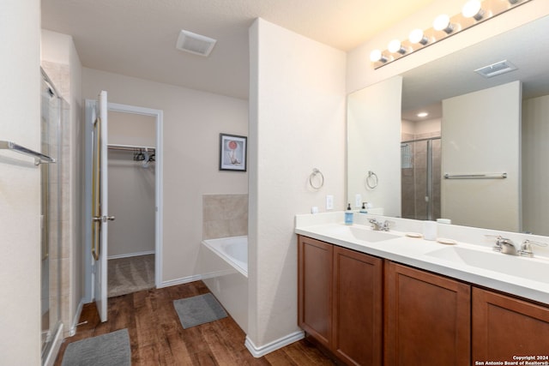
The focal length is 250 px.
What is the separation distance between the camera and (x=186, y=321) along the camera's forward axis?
2.23m

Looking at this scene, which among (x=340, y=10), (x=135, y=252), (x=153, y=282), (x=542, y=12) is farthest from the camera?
(x=135, y=252)

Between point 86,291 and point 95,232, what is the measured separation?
0.78 m

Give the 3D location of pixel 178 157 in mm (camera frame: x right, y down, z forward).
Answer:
(-1189, -320, 3076)

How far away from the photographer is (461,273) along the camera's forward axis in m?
1.04

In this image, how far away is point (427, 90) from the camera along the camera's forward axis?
1.74m

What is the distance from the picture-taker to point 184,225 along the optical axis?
3.10m

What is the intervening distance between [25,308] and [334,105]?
2261 millimetres

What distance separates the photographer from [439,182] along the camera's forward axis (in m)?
1.68

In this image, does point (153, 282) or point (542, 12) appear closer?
point (542, 12)

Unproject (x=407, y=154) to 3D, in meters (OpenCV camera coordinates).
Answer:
(1.00, -0.21, 1.86)

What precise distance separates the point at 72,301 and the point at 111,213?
222 centimetres

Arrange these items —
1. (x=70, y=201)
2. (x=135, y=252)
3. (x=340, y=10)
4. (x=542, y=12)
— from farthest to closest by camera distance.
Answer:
(x=135, y=252)
(x=70, y=201)
(x=340, y=10)
(x=542, y=12)

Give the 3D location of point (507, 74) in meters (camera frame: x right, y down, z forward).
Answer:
(1.32, -0.62, 1.40)

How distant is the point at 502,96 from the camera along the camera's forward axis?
1.42 metres

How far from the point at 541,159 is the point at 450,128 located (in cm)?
47

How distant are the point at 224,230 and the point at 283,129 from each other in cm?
195

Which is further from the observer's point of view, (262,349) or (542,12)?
(262,349)

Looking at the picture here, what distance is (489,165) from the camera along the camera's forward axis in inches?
57.1

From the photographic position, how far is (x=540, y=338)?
852 mm

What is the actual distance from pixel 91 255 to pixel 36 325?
5.67ft

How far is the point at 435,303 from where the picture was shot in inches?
44.1
